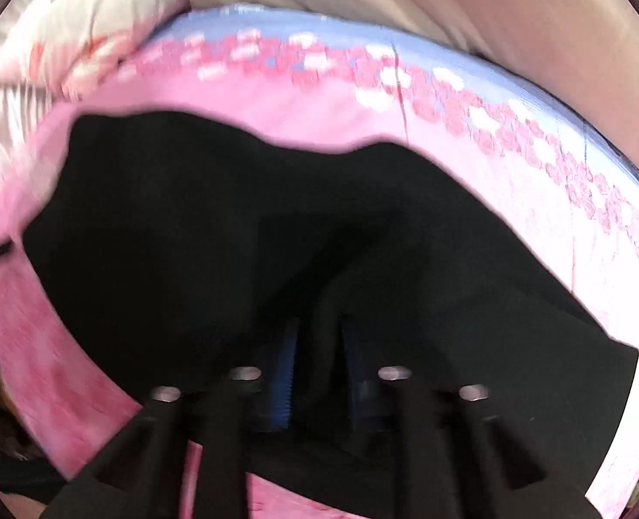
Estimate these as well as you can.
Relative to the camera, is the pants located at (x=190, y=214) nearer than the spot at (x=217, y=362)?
no
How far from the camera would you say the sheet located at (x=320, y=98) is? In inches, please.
In this image, the depth of the sheet located at (x=320, y=98) is roughly 8.5 inches.
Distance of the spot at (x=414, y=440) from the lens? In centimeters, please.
The range from the camera to the spot at (x=414, y=440) is 5.1 centimeters.
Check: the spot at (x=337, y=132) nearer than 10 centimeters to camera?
no
